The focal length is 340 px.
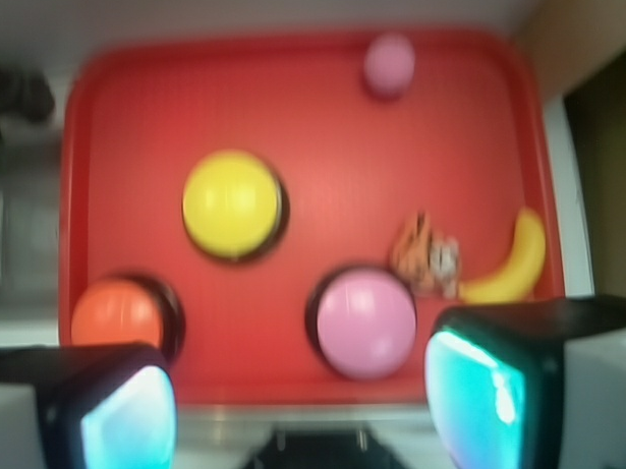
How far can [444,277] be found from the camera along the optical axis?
256 millimetres

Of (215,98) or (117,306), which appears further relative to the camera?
(215,98)

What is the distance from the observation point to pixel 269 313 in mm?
270

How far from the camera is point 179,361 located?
0.261 metres

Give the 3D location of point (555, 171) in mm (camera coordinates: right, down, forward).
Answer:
(223, -58, 302)

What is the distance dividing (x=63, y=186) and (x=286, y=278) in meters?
0.205

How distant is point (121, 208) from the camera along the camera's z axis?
0.909ft

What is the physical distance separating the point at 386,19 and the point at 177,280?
0.287 meters

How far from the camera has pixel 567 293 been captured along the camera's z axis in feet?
0.943

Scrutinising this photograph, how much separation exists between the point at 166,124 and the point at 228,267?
138 millimetres

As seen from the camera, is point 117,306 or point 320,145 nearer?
point 117,306

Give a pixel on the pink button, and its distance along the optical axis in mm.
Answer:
[365,323], 238 mm

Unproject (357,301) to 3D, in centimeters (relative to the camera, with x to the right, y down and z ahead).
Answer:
(3.2, 4.8, 24.0)

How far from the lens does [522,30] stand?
0.963 feet

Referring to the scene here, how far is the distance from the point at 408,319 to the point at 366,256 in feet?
0.207

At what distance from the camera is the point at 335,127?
296 mm

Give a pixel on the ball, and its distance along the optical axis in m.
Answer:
[390, 64], 0.276 m

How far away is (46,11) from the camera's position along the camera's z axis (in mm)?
246
